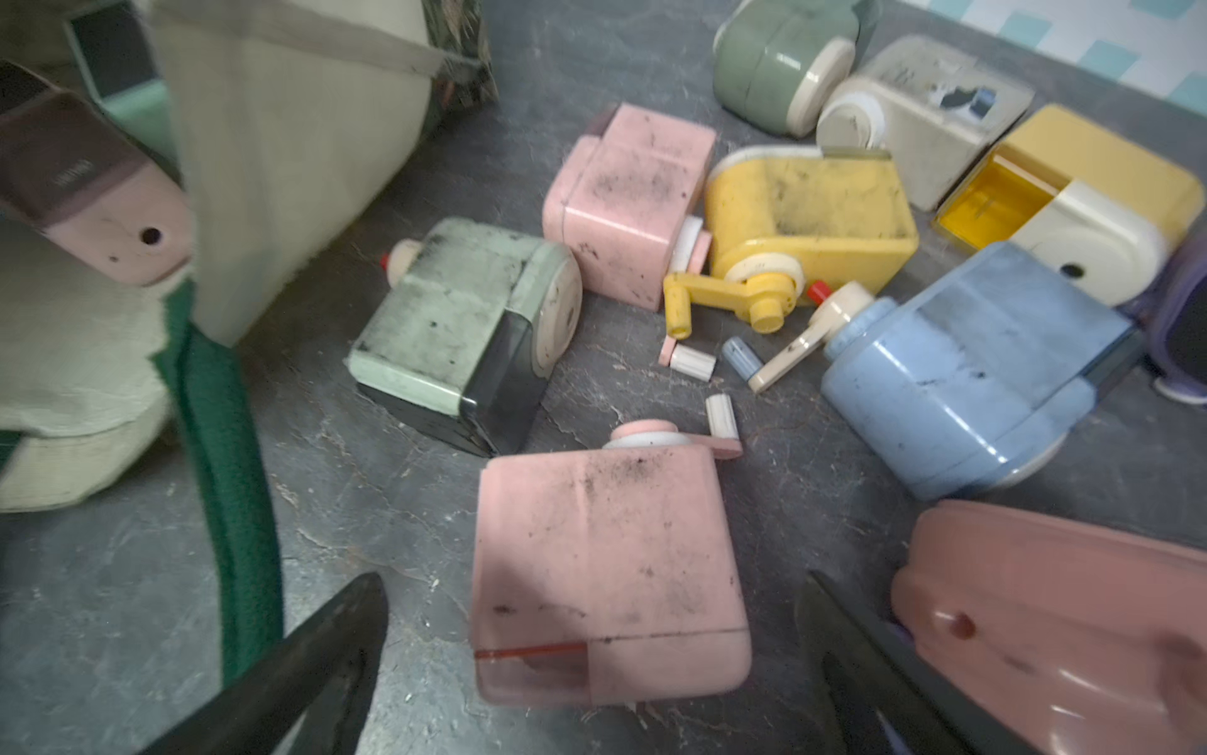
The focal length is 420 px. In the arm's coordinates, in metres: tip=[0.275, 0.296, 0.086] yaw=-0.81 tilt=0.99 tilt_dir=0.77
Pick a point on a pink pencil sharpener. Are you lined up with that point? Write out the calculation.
Pink pencil sharpener: pixel (610, 611)
Spot straight below the gripper: (599, 614)
Error right in the image ≈ 0.004 m
Error up in the image ≈ 0.001 m
Image right, in the arm's axes = (cos(yaw), sin(yaw)) = (cos(-0.81), sin(-0.81)) = (0.689, -0.724)
Image up, in the arm's axes = (-sin(yaw), cos(yaw)) = (0.724, 0.689)
Move = error right × image right + error up × image up = 0.004 × (0.689, -0.724) + 0.001 × (0.724, 0.689) = (0.003, -0.002) m
Goal = tip + move = (0.275, 0.296) + (0.003, -0.002) = (0.278, 0.294) m
Length of the move = √(0.003² + (-0.002)²) = 0.004 m
Lined up (within 0.02 m)? 0.004 < 0.02, so yes
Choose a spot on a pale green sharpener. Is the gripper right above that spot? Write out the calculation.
Pale green sharpener: pixel (462, 341)
Spot straight below the gripper: (599, 614)
Error right in the image ≈ -0.048 m
Error up in the image ≈ 0.079 m
Image right, in the arm's axes = (cos(yaw), sin(yaw)) = (cos(-0.81), sin(-0.81)) = (0.689, -0.724)
Image up, in the arm's axes = (-sin(yaw), cos(yaw)) = (0.724, 0.689)
Move = error right × image right + error up × image up = -0.048 × (0.689, -0.724) + 0.079 × (0.724, 0.689) = (0.024, 0.089) m
Goal = tip + move = (0.275, 0.296) + (0.024, 0.089) = (0.299, 0.385) m
Length of the move = √(0.024² + 0.089²) = 0.092 m
Lined up (within 0.02 m)? 0.092 ≥ 0.02, so no
